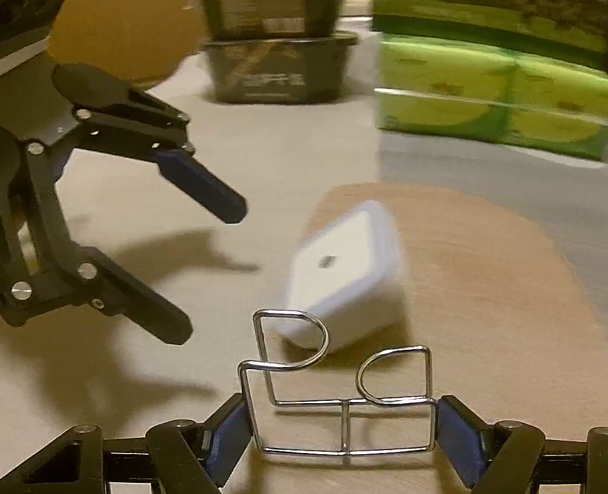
What depth would a depth sensor at the camera report for the spot at pixel (x=588, y=456), in centimeters? Just the number.
6.5
What depth would a depth sensor at the camera report for the spot at pixel (x=127, y=214), in centimeters? Just the number.
32.0
What depth would a depth sensor at the camera report for the spot at pixel (x=339, y=95), in centimeters? Just the number.
53.2
What depth would a depth sensor at the camera report for the spot at pixel (x=135, y=41), in centimeters? Just the number.
158.5
What depth would a depth sensor at the camera report for the spot at pixel (x=112, y=167), in centimeters? Just the number.
39.3
What depth would a depth sensor at the camera report for the spot at pixel (x=163, y=91), in centimeters? Just the number.
61.6
Report the depth value at the spot at pixel (x=195, y=132). Answer in centimeters. Just the number.
44.8
